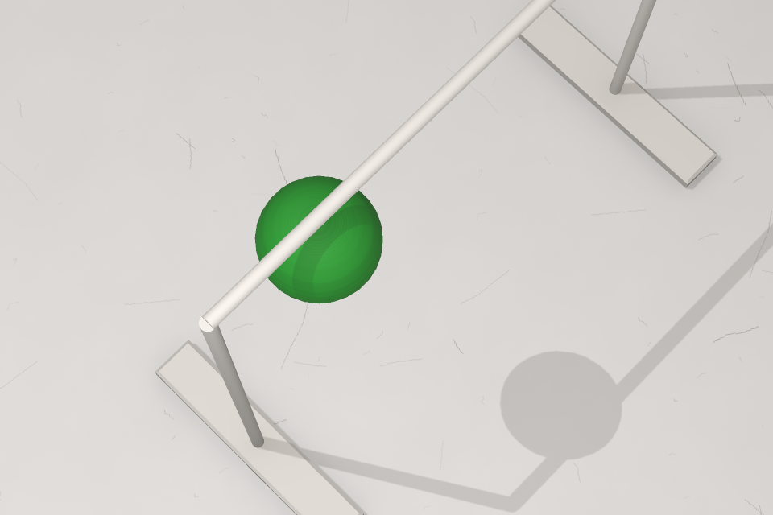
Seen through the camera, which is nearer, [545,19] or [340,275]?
[340,275]

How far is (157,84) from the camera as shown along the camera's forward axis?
1.154 meters

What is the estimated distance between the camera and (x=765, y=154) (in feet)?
3.752

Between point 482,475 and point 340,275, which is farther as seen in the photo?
point 482,475

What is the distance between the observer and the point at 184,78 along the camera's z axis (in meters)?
1.155

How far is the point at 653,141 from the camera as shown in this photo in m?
1.133

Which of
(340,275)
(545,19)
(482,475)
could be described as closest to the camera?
(340,275)

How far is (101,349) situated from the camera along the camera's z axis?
43.51 inches

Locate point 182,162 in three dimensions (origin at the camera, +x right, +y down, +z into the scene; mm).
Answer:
(-137, -64, 1139)

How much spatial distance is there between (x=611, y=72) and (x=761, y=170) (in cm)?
12.1

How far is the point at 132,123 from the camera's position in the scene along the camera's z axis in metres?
1.146

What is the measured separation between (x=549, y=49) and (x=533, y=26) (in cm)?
2.0

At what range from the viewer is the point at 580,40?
45.34 inches

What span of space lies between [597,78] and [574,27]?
0.130 ft

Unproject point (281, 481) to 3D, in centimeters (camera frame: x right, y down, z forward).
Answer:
(-6.7, 14.2, 107.1)

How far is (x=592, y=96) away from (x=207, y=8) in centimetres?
27.1

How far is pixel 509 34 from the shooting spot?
2.583ft

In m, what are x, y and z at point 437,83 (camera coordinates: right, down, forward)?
(0.035, -0.119, 1.156)

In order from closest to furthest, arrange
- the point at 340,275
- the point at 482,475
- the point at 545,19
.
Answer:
the point at 340,275
the point at 482,475
the point at 545,19

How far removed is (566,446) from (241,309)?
230 mm

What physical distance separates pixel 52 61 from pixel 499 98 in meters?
0.306

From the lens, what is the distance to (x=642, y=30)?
1.037 meters
